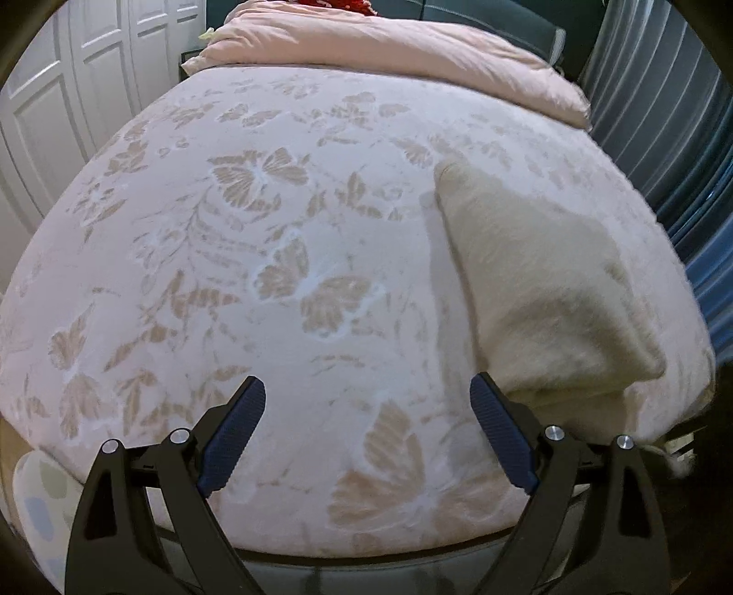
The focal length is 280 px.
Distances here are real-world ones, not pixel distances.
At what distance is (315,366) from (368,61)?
0.895m

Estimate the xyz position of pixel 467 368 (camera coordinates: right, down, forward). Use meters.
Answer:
(0.083, 0.058, 0.217)

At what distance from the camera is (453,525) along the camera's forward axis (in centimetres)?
15.6

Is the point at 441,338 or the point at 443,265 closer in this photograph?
the point at 441,338

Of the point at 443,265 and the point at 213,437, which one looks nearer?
the point at 213,437

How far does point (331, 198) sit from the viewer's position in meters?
0.299

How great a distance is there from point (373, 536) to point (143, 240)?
0.340m

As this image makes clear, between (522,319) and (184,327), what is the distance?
263 millimetres

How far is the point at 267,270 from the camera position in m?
0.235

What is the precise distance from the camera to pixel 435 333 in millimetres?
230

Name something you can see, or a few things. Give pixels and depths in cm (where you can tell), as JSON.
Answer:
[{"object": "rolled pink quilt", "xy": [394, 51]}, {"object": "cream-coloured fuzzy knit garment", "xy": [541, 293], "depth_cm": 18.0}]

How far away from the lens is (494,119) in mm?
604

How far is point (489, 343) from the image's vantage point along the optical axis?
207 millimetres

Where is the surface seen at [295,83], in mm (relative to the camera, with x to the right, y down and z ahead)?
(-168, -505, 507)

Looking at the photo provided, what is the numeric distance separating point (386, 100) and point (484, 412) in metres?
0.629

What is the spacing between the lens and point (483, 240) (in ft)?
0.802

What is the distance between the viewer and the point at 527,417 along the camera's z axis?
0.078 meters

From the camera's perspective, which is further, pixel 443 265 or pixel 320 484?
pixel 443 265
